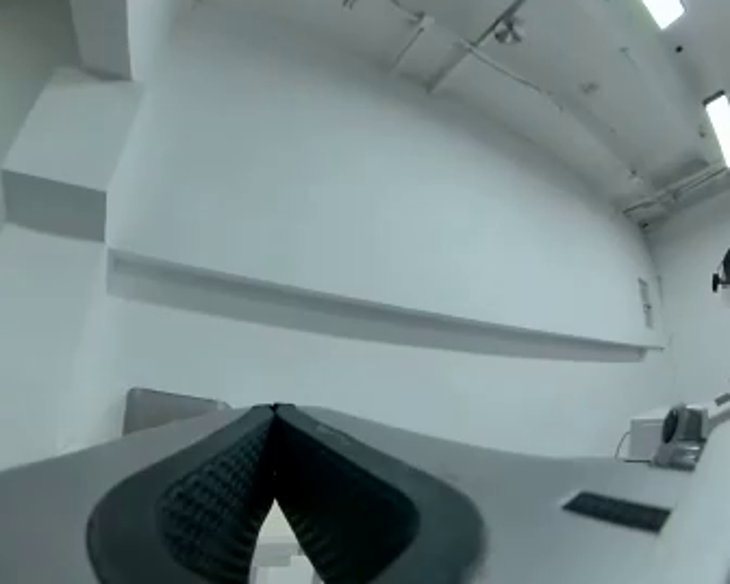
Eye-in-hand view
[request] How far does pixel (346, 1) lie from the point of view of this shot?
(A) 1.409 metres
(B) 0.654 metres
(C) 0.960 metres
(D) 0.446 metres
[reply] A
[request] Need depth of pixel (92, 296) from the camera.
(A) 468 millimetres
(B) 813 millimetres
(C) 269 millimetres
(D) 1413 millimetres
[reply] B
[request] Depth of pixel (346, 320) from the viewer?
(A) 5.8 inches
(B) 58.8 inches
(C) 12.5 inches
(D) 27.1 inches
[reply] B
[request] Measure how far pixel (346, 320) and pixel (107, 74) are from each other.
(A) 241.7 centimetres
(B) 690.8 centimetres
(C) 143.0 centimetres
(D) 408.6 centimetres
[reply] C
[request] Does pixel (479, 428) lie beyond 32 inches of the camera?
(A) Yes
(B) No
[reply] A
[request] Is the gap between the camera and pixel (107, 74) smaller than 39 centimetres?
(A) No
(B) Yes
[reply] A
